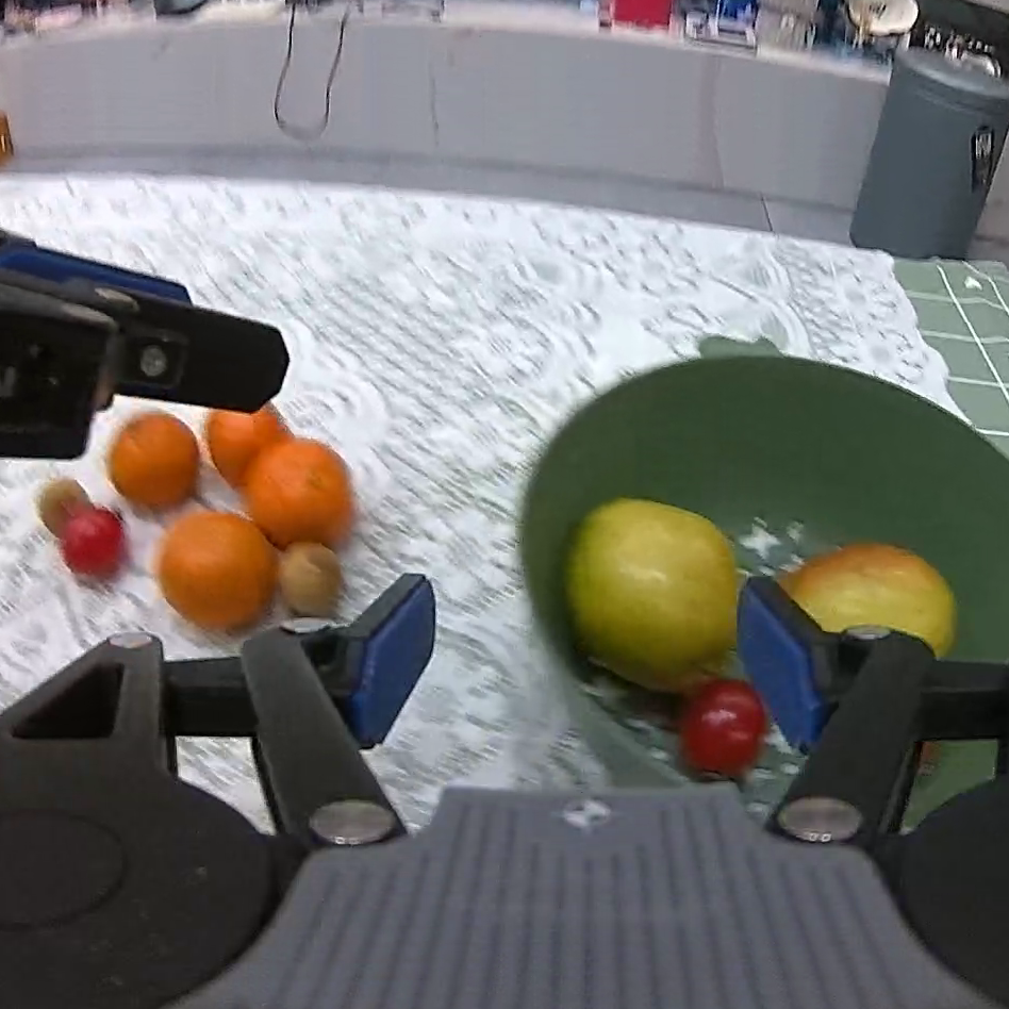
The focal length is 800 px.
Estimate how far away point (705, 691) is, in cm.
26.0
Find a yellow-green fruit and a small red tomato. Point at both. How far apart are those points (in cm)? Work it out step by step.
Yellow-green fruit: pixel (650, 572), depth ≈ 25.5 cm
Small red tomato: pixel (721, 726), depth ≈ 24.6 cm
Gap in the image plane ≈ 5.7 cm
Depth gap = 25.5 - 24.6 = 0.9 cm
Distance = sqrt(gap in the image plane^2 + depth gap^2) = sqrt(5.7^2 + 0.9^2) = 5.8 cm
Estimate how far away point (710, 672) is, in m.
0.255
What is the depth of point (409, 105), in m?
1.558
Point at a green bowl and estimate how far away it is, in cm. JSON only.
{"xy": [804, 457], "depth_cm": 32.9}
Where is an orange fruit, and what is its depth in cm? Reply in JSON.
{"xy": [218, 567], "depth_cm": 26.8}
